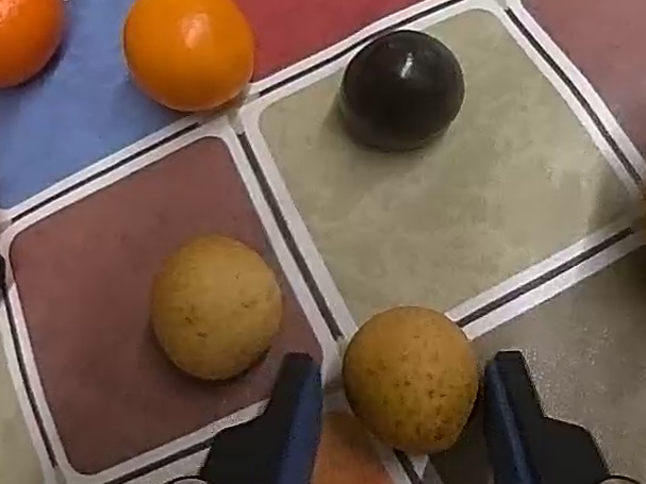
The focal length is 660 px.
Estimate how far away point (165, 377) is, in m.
0.136
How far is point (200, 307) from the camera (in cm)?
11.9
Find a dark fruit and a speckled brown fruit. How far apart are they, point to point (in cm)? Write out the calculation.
Dark fruit: pixel (400, 94), depth ≈ 13.7 cm
Speckled brown fruit: pixel (412, 377), depth ≈ 11.0 cm
Gap in the image plane ≈ 5.3 cm
Depth gap = 13.7 - 11.0 = 2.7 cm
Straight-line distance = √(gap in the image plane² + depth gap²) = √(5.3² + 2.7²) = 5.9 cm
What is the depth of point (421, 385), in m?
0.110
